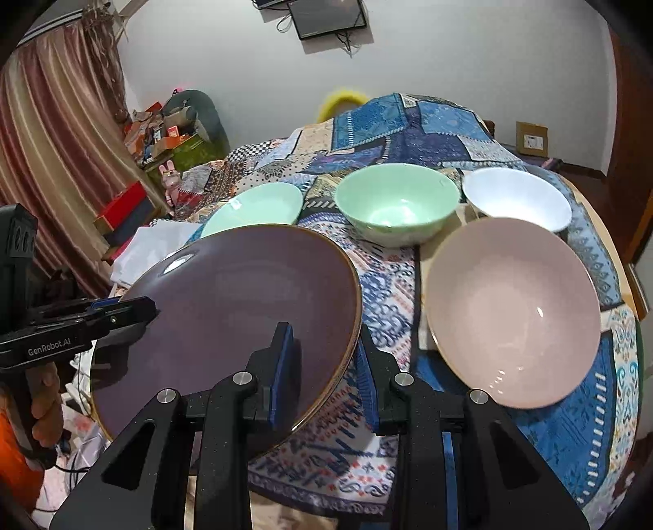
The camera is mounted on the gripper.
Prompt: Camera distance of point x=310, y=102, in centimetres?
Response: 133.2 cm from the camera.

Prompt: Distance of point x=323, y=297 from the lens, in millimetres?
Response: Point x=323, y=297 sits about 137 mm away.

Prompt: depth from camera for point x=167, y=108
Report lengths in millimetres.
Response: Its depth is about 1316 mm.

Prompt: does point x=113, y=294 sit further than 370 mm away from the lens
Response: yep

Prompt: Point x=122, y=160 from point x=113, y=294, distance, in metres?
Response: My estimate is 1.174 m.

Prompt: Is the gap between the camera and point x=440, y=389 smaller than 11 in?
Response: yep

